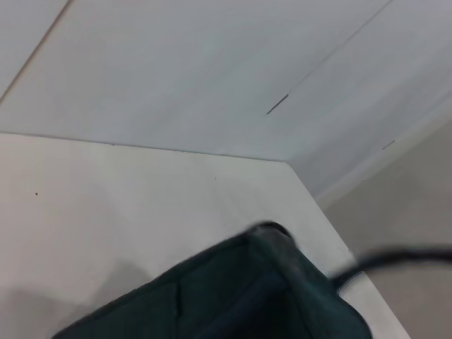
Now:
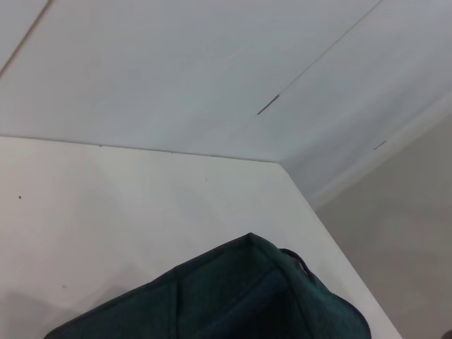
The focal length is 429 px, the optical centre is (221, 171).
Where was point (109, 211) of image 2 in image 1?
[119, 208]
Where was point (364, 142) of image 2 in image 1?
[372, 142]
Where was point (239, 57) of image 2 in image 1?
[247, 58]
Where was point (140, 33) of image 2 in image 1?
[152, 35]
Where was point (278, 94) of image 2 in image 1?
[286, 95]
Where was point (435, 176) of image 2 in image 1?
[443, 177]
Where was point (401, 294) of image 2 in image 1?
[408, 294]
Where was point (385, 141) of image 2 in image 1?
[394, 141]
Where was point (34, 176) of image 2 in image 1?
[48, 173]
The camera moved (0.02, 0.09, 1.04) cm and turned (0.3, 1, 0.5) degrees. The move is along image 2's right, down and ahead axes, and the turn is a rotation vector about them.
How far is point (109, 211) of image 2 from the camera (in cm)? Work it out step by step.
Match in image 1: (119, 208)
Lens distortion: small
Corrected for the turn = (119, 208) rotated by (-0.3, -1, -0.5) degrees = (111, 211)
Parallax in x = 111 − 109 = 2 px, too small to triangulate
Depth ≈ 44.4 cm
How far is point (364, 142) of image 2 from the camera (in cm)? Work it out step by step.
Match in image 1: (372, 142)
Lens distortion: small
Corrected for the turn = (372, 142) rotated by (-0.3, -1, -0.5) degrees = (363, 143)
Parallax in x = 363 − 364 = -1 px, too small to triangulate
Depth ≈ 110.4 cm
